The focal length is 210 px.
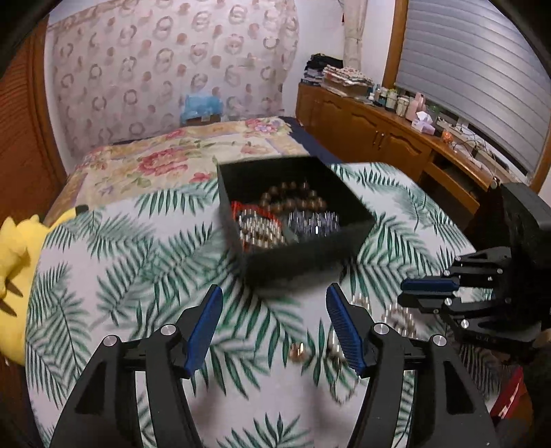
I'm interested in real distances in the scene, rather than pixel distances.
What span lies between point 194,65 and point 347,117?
4.552ft

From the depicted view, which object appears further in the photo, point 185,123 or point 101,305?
point 185,123

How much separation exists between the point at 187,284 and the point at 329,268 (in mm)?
141

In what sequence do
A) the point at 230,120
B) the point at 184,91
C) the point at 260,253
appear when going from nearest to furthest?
the point at 260,253
the point at 184,91
the point at 230,120

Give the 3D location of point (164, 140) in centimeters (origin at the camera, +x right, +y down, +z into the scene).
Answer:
(-65.9, -55.8, 104.0)

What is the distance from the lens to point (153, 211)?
244 millimetres

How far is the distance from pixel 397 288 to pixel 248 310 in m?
0.159

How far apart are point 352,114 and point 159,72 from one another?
5.375 ft

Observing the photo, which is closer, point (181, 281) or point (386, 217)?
point (181, 281)

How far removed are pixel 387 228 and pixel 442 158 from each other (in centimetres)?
112.7

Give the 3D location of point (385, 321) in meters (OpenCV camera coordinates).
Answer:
(0.108, 0.084, 0.174)

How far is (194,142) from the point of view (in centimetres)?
102.8

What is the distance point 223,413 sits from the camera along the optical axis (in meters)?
0.113

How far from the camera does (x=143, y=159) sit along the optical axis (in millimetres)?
895

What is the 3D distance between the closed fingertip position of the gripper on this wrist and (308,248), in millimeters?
52

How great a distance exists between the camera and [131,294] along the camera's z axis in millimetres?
166

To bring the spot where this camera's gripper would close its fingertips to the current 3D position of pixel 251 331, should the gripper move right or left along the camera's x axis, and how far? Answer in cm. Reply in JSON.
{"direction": "left", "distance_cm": 2.0}

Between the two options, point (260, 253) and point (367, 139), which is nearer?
point (260, 253)

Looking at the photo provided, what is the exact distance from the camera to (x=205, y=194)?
27.1cm

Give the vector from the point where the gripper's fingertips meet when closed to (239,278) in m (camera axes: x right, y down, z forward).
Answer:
(-0.034, 0.006, 0.065)

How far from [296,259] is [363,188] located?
0.709 ft

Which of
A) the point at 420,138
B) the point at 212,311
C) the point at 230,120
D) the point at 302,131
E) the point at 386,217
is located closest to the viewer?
the point at 212,311

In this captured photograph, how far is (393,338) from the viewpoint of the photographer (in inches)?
2.64

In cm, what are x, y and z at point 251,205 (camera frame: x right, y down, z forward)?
(-2.9, -3.6, 26.2)

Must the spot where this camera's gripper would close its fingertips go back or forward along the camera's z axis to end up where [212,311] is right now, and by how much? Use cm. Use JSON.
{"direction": "back", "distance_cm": 3.2}

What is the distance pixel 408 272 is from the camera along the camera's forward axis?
0.215m

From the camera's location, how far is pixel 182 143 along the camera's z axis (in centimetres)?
101.3
